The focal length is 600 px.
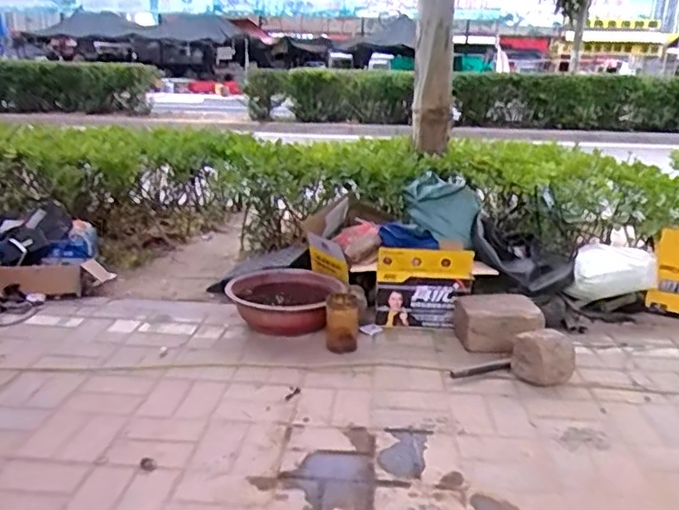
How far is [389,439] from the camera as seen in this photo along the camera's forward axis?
1.35m

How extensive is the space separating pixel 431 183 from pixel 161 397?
1.20 m

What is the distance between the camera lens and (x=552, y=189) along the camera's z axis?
2217 millimetres

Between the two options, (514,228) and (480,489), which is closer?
(480,489)

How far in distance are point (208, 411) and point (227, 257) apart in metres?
1.20

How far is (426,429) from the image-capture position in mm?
1399

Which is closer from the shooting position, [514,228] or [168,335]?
[168,335]

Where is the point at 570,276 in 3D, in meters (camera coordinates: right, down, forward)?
(0.785, 0.075, 2.042)

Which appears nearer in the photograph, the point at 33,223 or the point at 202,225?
the point at 33,223

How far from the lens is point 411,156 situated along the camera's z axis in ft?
8.22

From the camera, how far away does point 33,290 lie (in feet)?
6.00

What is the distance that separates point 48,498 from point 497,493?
0.86m

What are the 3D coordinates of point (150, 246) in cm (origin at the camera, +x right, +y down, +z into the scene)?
(-78.2, -3.6, 248.0)

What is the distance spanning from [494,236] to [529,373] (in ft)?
2.31

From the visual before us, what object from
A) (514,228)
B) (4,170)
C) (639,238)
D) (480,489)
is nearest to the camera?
(480,489)

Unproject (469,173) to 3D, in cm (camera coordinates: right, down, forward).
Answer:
(54.6, -34.2, 252.4)

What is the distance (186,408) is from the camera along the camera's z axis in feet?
4.69

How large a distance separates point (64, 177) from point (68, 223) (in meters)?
0.16

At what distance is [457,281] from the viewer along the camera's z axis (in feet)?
6.24

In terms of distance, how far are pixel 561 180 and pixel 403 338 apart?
3.151ft

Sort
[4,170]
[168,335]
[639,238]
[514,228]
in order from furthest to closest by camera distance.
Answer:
[639,238], [514,228], [4,170], [168,335]

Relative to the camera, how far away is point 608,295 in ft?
6.84

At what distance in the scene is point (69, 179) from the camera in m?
2.06
